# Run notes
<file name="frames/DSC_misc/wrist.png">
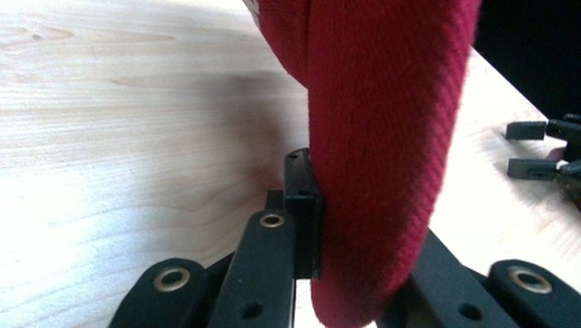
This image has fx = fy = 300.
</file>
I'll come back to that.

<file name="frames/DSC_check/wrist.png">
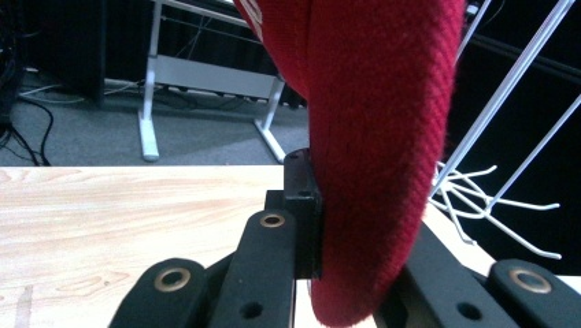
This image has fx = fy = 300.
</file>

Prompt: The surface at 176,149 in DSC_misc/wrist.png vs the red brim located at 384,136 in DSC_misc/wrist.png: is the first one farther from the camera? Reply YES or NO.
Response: YES

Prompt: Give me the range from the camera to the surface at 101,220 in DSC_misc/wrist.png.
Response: The depth is 14.9 cm.

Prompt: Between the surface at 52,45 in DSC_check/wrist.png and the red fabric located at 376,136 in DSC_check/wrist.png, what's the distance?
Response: Roughly 182.5 cm in a straight line.

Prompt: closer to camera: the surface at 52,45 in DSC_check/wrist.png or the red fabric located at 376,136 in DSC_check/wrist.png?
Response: The red fabric located at 376,136 in DSC_check/wrist.png is nearer the lens.

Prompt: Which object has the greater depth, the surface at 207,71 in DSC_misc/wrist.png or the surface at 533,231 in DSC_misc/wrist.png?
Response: the surface at 533,231 in DSC_misc/wrist.png

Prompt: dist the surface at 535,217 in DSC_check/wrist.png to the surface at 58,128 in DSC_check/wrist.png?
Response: About 199.4 cm, straight-line.

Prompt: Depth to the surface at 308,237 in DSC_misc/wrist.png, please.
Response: Approximately 8.2 cm.

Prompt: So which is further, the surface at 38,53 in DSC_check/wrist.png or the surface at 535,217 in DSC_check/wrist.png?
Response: I'd go with the surface at 38,53 in DSC_check/wrist.png.

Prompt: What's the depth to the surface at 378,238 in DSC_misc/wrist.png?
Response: Estimated at 6.2 cm.

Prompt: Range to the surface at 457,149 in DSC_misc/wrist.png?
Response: That's 32.8 cm.

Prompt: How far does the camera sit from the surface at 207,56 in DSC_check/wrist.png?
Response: The camera is 176.6 cm from the surface at 207,56 in DSC_check/wrist.png.

